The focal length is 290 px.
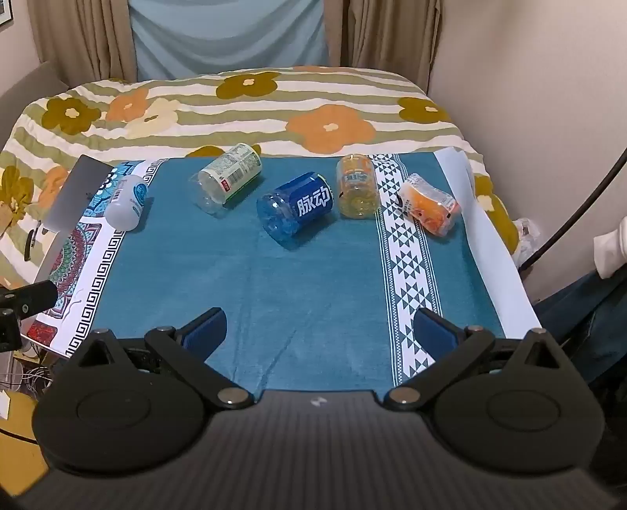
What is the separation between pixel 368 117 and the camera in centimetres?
91.4

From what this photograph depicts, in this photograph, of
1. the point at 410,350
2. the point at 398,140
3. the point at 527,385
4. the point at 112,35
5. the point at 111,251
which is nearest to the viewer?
the point at 527,385

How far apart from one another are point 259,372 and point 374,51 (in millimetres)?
1530

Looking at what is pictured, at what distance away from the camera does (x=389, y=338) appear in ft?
1.014

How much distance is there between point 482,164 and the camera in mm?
724

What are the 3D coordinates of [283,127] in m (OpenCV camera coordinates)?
(-0.107, -0.369, 0.874)

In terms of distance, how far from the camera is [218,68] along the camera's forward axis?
4.467 feet

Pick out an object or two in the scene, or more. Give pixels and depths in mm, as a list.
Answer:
- white cup (126,201): 359 mm
- teal cloth (314,267): 364 mm
- green-white label (229,177): 392 mm
- orange cup (429,204): 367 mm
- blue cup (297,210): 350 mm
- yellow cup (357,186): 375 mm

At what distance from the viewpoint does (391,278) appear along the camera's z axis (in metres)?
0.356

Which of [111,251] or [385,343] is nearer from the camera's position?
[385,343]

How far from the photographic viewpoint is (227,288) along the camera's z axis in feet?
1.124

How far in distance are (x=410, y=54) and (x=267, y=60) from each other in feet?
2.543

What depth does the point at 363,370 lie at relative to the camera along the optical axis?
286 millimetres

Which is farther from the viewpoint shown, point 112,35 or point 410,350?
point 112,35

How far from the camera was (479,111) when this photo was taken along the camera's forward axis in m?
0.922

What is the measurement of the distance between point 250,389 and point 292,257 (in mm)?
172

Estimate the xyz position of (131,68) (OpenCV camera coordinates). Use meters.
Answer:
(-1.069, -1.009, 1.198)

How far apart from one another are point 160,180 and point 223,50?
1.270 meters
